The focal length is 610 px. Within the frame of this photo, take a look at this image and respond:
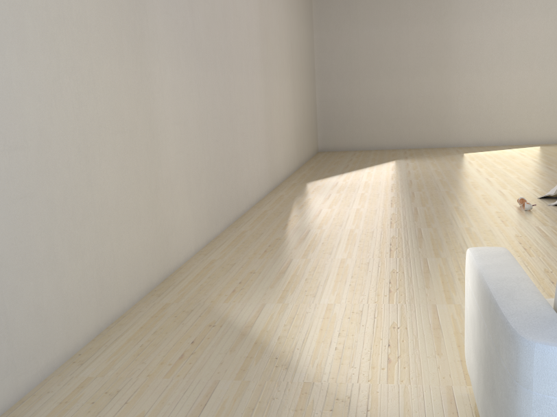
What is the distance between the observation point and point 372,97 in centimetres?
1131

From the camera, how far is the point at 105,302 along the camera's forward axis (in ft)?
10.1

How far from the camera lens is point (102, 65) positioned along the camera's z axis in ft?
10.2

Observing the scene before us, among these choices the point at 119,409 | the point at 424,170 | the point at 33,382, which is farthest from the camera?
the point at 424,170

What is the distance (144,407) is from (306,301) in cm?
124

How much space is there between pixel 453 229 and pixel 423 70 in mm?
6983

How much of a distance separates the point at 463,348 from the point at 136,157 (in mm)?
2032

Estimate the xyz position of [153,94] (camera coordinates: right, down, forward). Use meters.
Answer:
(-0.76, -0.69, 3.73)

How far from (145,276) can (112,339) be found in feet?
2.20

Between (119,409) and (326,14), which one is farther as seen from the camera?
(326,14)

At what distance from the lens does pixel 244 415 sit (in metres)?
2.13

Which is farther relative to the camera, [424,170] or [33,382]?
[424,170]

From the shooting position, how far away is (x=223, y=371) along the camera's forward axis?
2.49m

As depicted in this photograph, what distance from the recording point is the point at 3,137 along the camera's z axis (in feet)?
7.57

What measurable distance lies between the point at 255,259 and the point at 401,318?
145cm

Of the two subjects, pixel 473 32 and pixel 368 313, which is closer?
pixel 368 313

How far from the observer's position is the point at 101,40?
3.10m

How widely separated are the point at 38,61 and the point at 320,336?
1.69 metres

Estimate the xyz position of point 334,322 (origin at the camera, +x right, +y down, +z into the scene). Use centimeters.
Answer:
(27, 56, 295)

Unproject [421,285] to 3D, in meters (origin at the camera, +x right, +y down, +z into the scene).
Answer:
(0.81, 0.44, 3.43)

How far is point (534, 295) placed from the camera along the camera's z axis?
4.95 ft

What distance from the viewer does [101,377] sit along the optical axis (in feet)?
8.23

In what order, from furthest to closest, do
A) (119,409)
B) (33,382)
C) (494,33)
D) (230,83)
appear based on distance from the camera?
(494,33) > (230,83) > (33,382) > (119,409)
